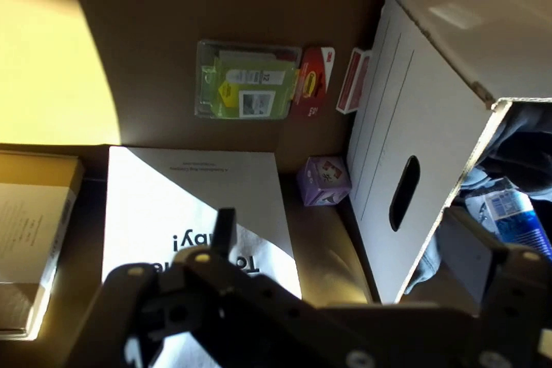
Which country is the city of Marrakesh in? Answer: Marrakesh is in Morocco.
I'm curious how wide the cube located at [324, 181] is. (Unit: centimetres) Tell me briefly. Answer: The cube located at [324, 181] is roughly 8.0 cm across.
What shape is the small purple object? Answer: A cube
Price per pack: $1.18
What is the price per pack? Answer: $1.18
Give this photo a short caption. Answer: Robot gripper above boxes and packages
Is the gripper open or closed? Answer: Open
In terms of depth, which comes first from the camera: the item located at [312, 85] or the box located at [385, 128]? Use a full sentence. Answer: Comparing how far the item located at [312, 85] and the box located at [385, 128] are from the camera, the nearer is the box.
Which one is more distant from the lens: the carton located at [0, 246] or the cube located at [324, 181]? Use a full sentence. Answer: Comparing the carton located at [0, 246] with the cube located at [324, 181], the object at greater depth is the cube.
